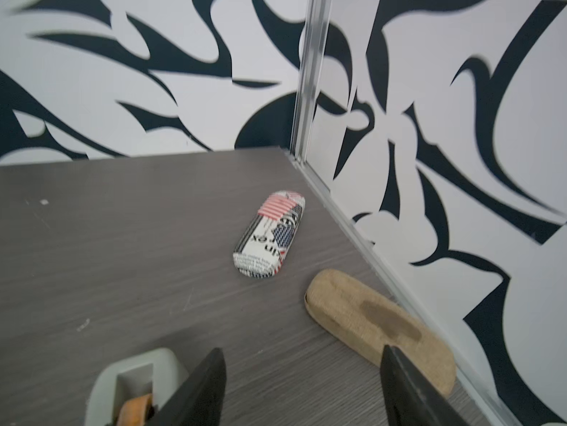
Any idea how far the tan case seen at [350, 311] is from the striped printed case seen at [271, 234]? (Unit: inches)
~5 inches
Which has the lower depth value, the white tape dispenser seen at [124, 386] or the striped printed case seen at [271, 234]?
the white tape dispenser
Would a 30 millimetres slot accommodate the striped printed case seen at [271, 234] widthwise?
no
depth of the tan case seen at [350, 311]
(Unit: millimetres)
~255 millimetres
